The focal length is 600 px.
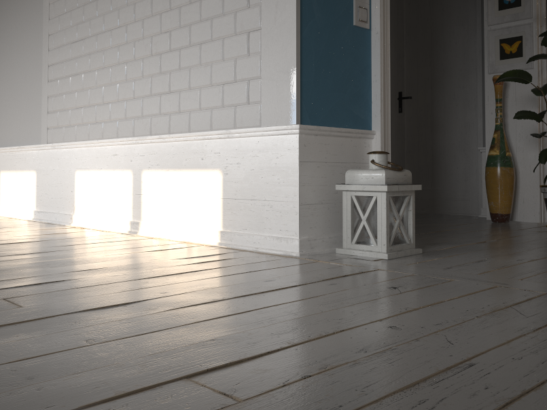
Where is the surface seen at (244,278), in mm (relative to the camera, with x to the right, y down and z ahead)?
(-105, 262, 2183)

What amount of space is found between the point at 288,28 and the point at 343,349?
5.87 feet

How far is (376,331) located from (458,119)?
4.34 metres

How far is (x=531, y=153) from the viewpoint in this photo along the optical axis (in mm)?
4588

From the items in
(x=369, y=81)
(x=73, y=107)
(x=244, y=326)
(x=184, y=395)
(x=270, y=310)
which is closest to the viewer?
(x=184, y=395)

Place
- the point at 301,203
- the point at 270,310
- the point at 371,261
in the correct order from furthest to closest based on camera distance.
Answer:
the point at 301,203 > the point at 371,261 > the point at 270,310

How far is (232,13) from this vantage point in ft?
9.82

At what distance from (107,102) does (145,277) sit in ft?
6.78

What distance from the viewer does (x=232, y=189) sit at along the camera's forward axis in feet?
10.1

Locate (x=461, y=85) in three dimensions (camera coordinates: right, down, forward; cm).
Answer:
(170, -108, 537)

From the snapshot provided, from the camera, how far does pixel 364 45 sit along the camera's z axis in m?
3.05

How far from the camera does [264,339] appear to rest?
1391 millimetres

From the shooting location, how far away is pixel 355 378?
44.7 inches

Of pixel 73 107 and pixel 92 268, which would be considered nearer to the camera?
pixel 92 268

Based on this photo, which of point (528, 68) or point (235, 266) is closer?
point (235, 266)

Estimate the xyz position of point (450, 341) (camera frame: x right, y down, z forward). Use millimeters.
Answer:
(395, 303, 1379)

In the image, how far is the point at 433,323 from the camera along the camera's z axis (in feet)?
5.04

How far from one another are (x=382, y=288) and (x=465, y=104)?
381 cm

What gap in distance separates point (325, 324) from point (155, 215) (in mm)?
2230

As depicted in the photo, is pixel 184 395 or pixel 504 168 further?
pixel 504 168

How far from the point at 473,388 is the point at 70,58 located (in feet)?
12.9

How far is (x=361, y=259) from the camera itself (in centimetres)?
263

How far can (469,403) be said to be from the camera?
40.0 inches
